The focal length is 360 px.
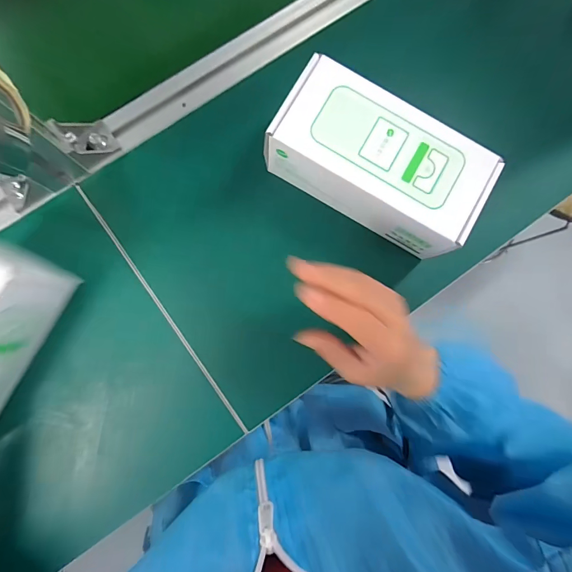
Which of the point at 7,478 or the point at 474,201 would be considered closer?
the point at 474,201

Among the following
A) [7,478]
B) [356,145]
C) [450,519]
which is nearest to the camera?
[450,519]

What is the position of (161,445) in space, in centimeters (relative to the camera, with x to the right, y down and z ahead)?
(-12.0, 15.4, 35.4)

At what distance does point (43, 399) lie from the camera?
0.34 meters

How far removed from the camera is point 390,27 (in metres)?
0.41

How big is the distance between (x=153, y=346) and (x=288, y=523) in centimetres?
19.8

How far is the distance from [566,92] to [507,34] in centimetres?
9.5

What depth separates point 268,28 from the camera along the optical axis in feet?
1.26

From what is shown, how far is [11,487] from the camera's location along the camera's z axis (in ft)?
1.11

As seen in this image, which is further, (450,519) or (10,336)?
(10,336)

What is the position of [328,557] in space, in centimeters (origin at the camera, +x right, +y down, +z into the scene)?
(2.5, 16.1, 21.6)

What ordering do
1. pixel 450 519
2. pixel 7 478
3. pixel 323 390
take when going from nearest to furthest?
pixel 450 519
pixel 7 478
pixel 323 390

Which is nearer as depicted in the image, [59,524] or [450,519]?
[450,519]

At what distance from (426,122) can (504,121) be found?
7.23 inches

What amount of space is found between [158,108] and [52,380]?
0.938 feet

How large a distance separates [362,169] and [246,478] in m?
0.26

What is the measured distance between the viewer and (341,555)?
21.6 cm

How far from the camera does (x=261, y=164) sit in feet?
1.20

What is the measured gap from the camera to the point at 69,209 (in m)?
0.36

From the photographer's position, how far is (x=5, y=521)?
1.099ft

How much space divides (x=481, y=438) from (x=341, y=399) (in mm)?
198

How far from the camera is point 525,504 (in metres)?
0.25

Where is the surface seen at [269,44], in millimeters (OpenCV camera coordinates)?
(-17, -255, 384)
